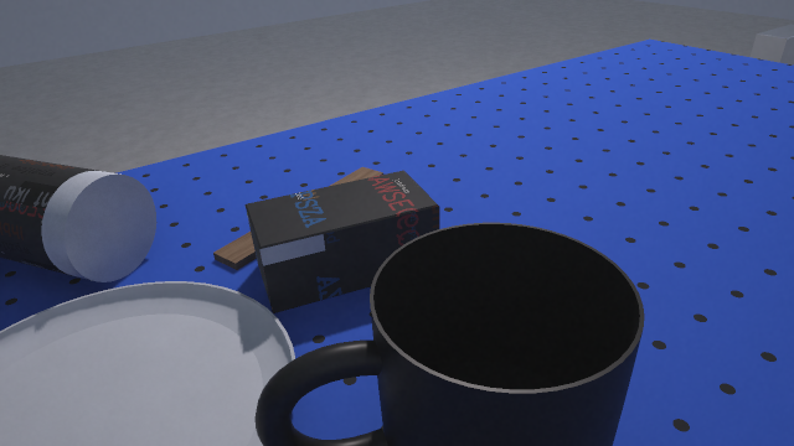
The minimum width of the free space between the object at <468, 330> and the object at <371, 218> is 66 mm.
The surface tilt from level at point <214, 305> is 23°.
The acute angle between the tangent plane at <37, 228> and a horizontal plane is 65°.
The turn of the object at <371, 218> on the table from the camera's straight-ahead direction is 70°.
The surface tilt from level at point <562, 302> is 89°.
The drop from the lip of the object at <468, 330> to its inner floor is 64 mm.
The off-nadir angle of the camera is 59°.
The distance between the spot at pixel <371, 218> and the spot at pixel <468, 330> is 74 mm.
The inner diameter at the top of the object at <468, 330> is 73 mm.
